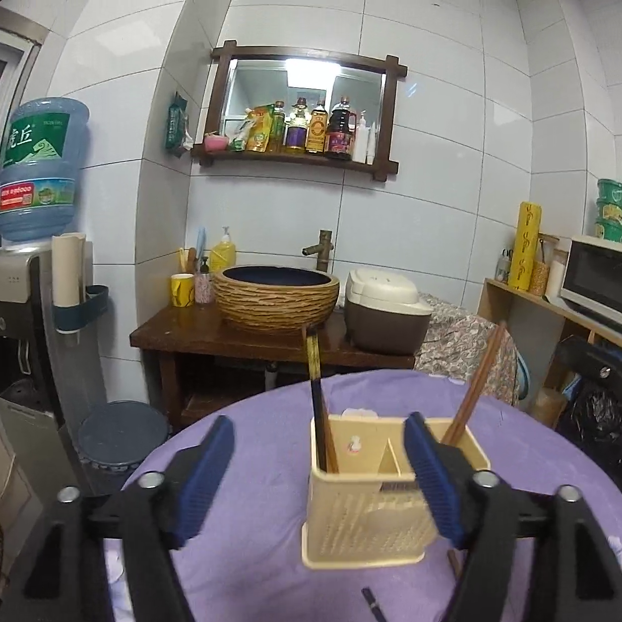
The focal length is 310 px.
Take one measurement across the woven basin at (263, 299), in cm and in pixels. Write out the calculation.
Real span: about 33.8 cm
Edge pixels: (215, 298), (336, 298)
Apparent span = 336 - 215 = 121 px
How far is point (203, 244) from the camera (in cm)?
107.2
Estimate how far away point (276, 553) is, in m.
0.26
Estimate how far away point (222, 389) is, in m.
1.04
